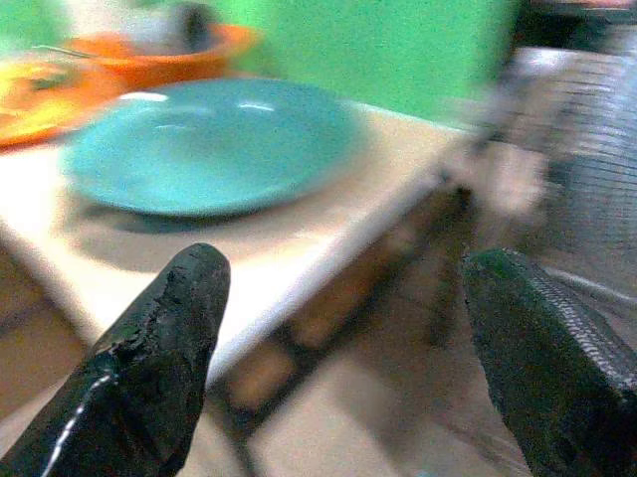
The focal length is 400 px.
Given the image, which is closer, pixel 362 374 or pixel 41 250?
pixel 41 250

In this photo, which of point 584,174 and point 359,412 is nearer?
point 584,174

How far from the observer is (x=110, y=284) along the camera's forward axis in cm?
22.3

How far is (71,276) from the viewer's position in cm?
23.0

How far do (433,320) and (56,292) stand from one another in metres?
0.88

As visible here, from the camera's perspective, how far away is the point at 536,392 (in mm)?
69

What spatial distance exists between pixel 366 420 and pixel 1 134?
76.2 centimetres

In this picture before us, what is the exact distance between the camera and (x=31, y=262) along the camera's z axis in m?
0.24

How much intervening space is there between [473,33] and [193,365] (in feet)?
1.10

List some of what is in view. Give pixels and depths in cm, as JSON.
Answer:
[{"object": "plate", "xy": [204, 144], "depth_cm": 33.2}]

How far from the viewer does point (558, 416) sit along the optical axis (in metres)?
0.06

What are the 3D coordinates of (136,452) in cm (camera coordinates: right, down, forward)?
(-2.7, 3.3, 6.0)

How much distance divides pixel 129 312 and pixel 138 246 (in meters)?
0.19

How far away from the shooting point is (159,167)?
0.31m

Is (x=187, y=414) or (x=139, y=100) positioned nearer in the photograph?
(x=187, y=414)

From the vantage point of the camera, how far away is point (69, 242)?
0.25 metres

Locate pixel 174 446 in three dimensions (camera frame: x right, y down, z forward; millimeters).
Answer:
(-24, 36, 67)

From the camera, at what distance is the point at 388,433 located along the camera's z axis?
0.81m
